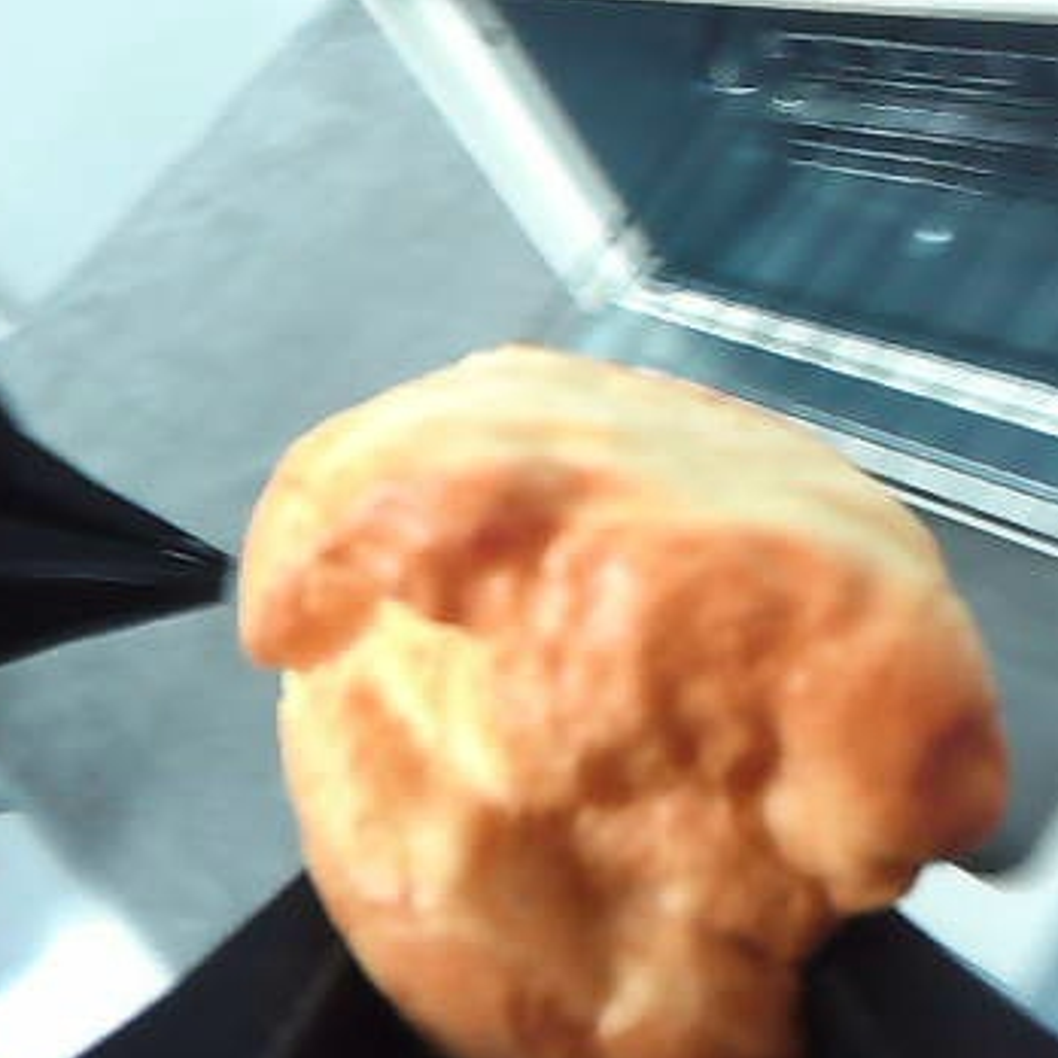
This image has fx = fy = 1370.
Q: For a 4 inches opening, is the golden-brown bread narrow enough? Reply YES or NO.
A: YES
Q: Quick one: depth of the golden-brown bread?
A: 3.1 inches
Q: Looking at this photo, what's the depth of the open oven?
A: 18.8 inches
